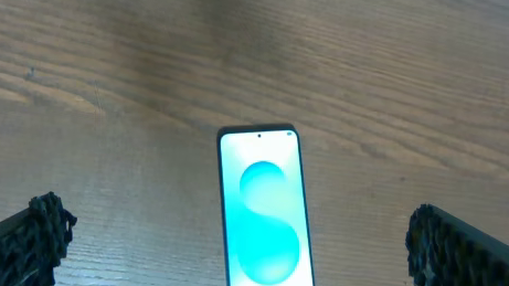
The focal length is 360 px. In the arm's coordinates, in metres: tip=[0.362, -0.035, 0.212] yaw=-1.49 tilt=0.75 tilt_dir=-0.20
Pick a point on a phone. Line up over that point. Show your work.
Phone: pixel (263, 197)
Spot straight below the gripper: (171, 201)
Offset right in the image ≈ 0.079 m
Offset up in the image ≈ 0.005 m
Image right, in the arm's axes = (cos(yaw), sin(yaw)) = (cos(-1.49), sin(-1.49)) = (0.081, -0.997)
Image up, in the arm's axes = (-sin(yaw), cos(yaw)) = (0.997, 0.081)
Move = offset right * image right + offset up * image up = 0.079 * (0.081, -0.997) + 0.005 * (0.997, 0.081) = (0.011, -0.078) m
New position = tip + move = (0.362, -0.035) + (0.011, -0.078) = (0.373, -0.113) m
Length of the move = sqrt(0.011^2 + (-0.078)^2) = 0.079 m
Lined up to begin with (within 0.02 m)? 0.079 >= 0.02, so no
